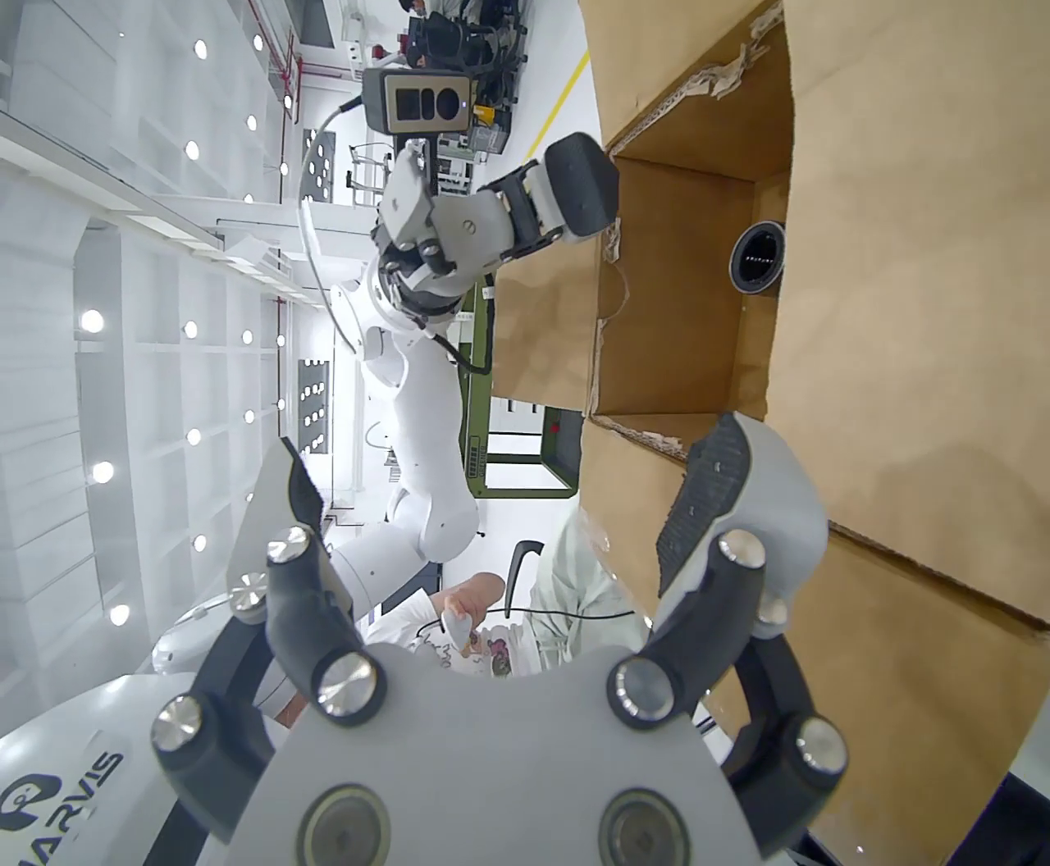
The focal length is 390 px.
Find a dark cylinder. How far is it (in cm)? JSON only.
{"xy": [759, 256], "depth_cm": 28.0}
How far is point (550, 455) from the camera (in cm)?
133.3
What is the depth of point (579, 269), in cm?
34.7
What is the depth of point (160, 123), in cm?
397.2
